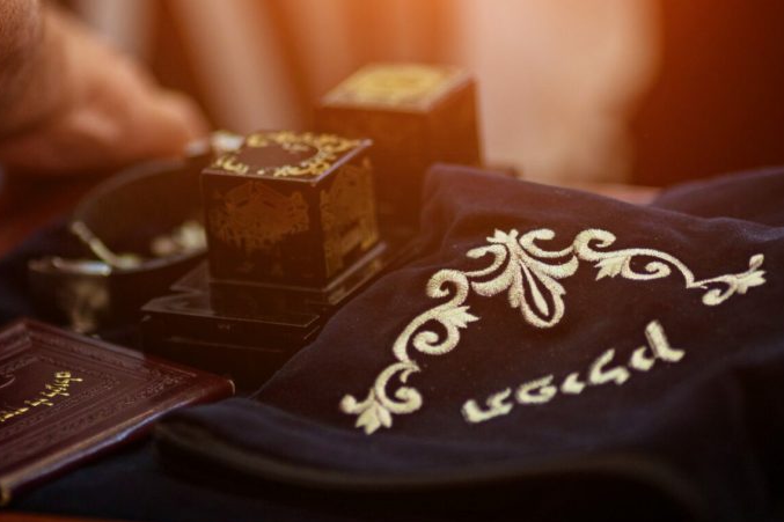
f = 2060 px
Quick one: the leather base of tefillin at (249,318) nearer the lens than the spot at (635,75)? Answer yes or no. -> yes
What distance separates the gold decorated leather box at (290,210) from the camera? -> 658mm
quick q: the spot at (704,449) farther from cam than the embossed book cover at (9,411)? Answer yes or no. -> no
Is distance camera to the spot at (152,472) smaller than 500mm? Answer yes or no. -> no
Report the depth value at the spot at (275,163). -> 670mm
